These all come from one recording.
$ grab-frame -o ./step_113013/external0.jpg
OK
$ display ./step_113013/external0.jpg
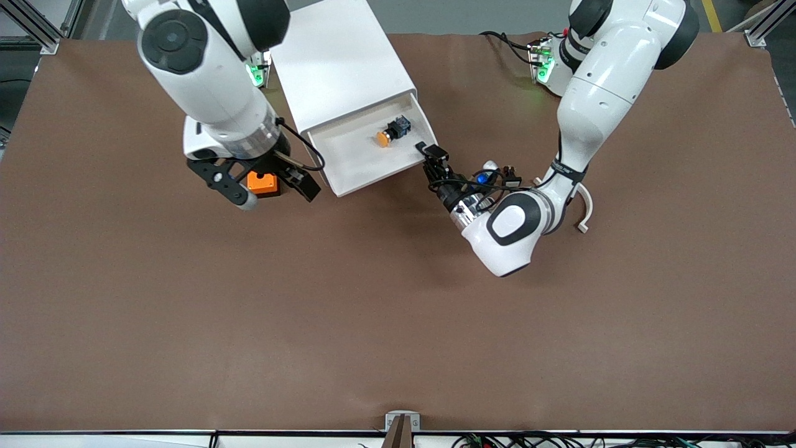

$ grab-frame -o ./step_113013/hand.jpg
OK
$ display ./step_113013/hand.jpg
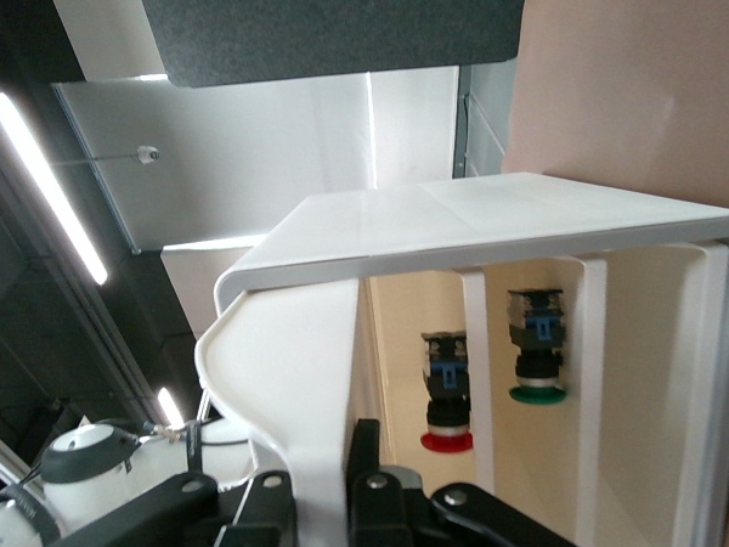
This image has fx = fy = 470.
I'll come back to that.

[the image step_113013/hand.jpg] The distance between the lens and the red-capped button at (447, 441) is 31.4 centimeters.
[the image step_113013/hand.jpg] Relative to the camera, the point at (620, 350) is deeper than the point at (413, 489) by 21.5 centimeters.
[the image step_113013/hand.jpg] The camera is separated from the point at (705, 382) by 27.0 centimeters.
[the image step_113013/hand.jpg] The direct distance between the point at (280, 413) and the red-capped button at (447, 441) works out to 20.9 centimeters.
